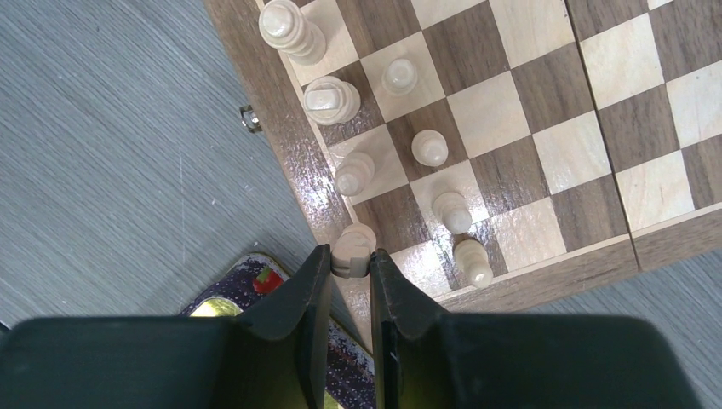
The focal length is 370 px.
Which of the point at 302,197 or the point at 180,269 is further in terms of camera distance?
the point at 180,269

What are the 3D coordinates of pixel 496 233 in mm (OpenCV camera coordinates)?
(69, 12, 181)

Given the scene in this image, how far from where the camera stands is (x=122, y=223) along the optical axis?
0.22m

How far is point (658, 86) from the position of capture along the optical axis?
158 millimetres

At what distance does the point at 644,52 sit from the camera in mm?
155

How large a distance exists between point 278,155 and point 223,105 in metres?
0.05

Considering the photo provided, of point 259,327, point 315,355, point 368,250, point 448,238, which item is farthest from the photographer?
point 448,238

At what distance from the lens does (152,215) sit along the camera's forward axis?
0.22 m

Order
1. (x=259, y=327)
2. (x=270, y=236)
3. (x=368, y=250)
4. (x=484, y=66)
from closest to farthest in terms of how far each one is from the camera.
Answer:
(x=259, y=327)
(x=368, y=250)
(x=484, y=66)
(x=270, y=236)

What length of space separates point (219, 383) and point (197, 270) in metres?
0.21

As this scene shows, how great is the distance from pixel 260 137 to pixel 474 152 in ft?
0.37

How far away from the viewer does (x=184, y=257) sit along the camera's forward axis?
22.7 centimetres

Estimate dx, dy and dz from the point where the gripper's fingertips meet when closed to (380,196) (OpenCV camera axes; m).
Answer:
(0.015, -0.024, 0.032)

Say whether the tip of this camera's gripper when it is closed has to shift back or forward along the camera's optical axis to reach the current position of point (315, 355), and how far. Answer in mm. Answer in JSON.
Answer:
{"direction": "back", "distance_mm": 74}

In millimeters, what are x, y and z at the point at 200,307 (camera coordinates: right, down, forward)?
(-72, 45, 170)

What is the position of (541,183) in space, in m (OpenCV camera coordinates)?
(0.087, -0.012, 0.173)

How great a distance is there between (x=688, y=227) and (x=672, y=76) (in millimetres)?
71

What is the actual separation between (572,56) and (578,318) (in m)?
0.16

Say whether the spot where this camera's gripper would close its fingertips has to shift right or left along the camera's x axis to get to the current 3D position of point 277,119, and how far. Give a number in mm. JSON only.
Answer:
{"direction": "left", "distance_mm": 35}

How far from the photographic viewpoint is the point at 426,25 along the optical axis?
0.16m

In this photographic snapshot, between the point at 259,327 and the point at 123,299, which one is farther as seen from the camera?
the point at 123,299

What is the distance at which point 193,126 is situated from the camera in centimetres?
20.6

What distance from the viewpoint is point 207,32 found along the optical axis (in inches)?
7.58

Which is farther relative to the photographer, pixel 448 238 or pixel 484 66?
pixel 448 238

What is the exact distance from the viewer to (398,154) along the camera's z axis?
175mm

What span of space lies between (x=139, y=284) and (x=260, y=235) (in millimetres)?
89

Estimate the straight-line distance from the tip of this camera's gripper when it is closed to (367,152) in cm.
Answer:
5.3
